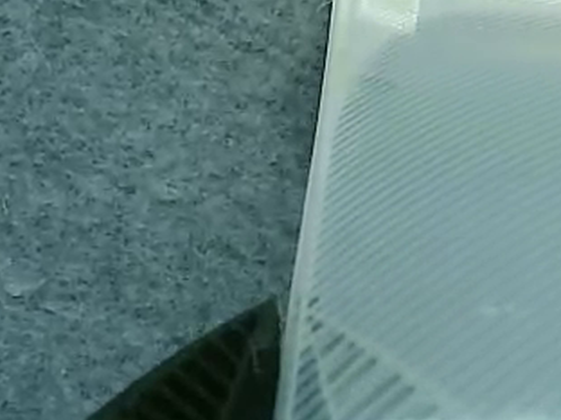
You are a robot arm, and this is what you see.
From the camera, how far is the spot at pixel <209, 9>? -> 10.0 in.
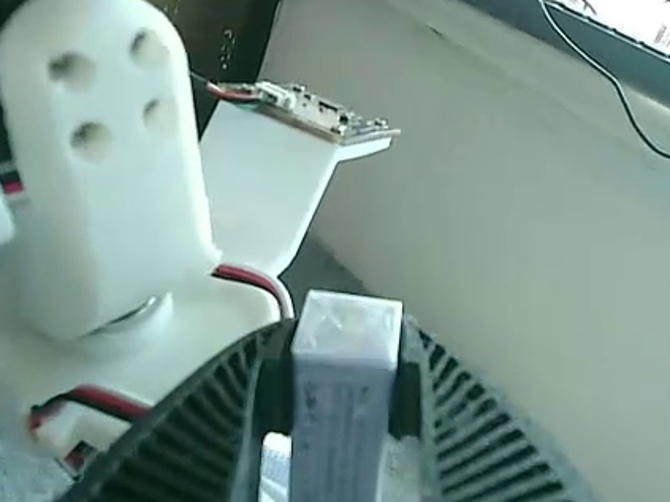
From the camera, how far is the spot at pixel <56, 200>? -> 4.3 in.
